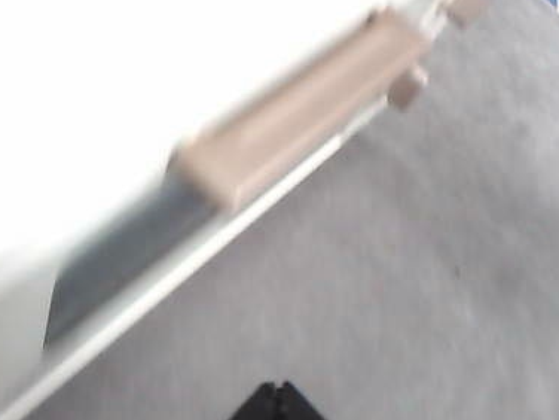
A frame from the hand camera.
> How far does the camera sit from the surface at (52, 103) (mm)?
Somewhere near 198 millimetres.
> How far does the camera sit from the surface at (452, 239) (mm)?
Somewhere near 516 millimetres.
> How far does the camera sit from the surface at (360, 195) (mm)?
Somewhere near 504 millimetres.
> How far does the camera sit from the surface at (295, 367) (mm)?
Somewhere near 411 millimetres.
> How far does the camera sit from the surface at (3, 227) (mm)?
Somewhere near 182 millimetres.
